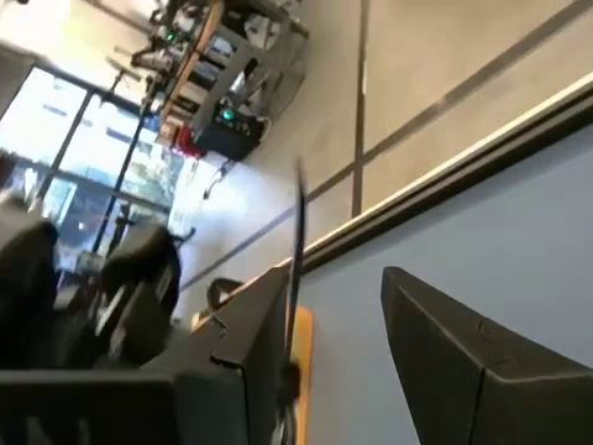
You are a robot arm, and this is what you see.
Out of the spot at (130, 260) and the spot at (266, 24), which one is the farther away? The spot at (266, 24)
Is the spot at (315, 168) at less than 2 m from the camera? No
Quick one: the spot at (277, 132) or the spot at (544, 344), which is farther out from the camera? The spot at (277, 132)
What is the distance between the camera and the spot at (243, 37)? 3.4 m
